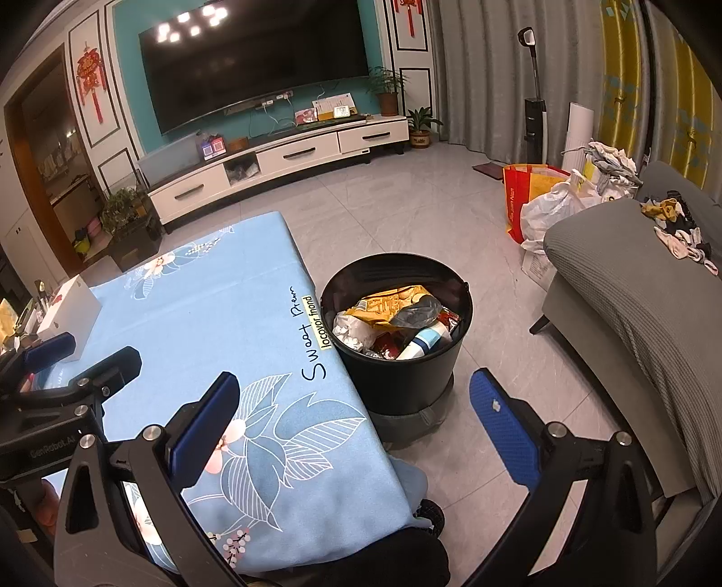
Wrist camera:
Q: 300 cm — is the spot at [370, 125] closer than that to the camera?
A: Yes
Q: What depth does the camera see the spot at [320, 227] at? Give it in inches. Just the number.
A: 54.1
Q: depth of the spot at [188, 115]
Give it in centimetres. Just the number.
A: 139.5
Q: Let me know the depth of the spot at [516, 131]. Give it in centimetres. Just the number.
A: 155.2
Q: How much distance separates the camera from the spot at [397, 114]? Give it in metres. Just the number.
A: 1.941
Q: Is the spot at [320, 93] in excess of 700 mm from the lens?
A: Yes
